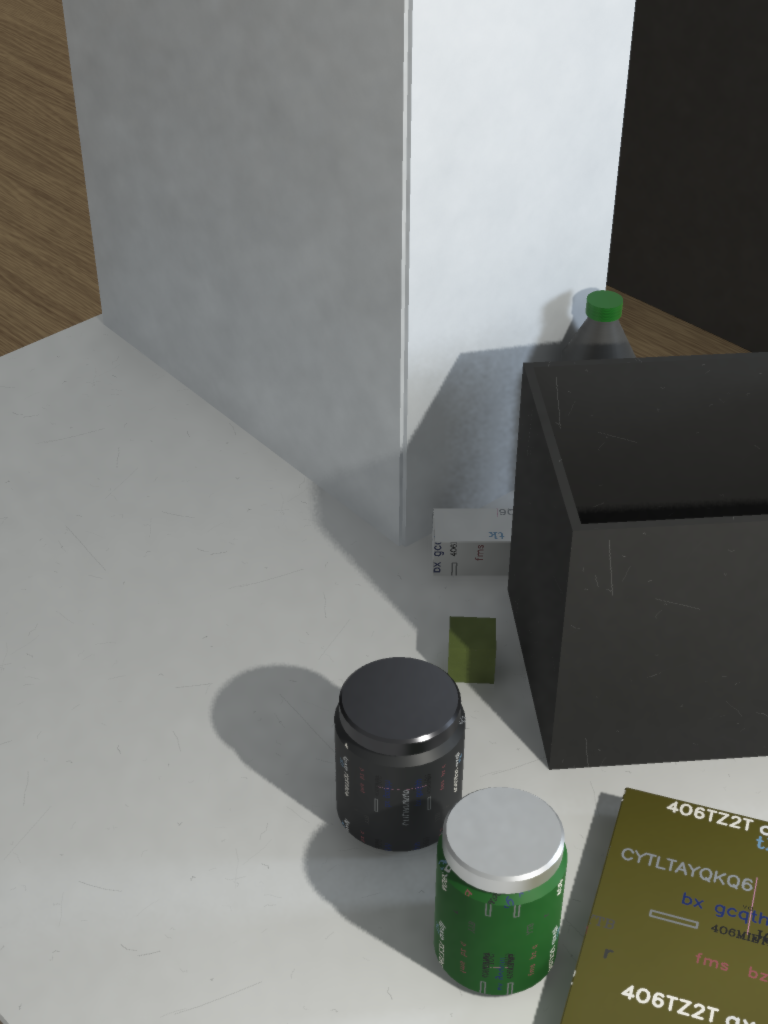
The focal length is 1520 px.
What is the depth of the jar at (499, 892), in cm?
95.5
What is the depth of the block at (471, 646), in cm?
116.9
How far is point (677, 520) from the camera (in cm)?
96.8
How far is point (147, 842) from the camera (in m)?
1.040
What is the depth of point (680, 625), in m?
1.017
